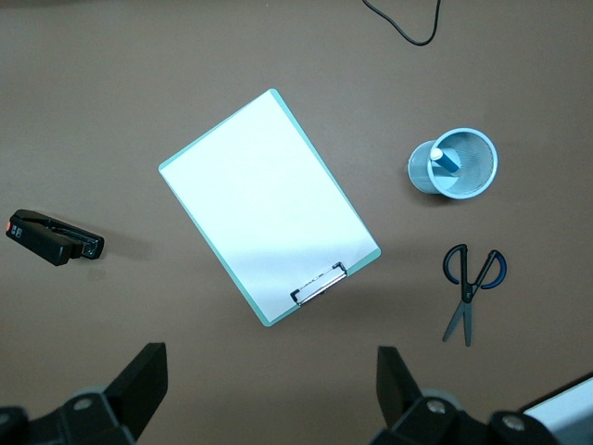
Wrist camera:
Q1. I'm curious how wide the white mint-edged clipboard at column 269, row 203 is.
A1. about 22.1 cm

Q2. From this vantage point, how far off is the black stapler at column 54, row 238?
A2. about 49.6 cm

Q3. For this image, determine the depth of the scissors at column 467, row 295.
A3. about 55.7 cm

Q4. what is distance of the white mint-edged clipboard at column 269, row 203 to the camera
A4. about 56.0 cm

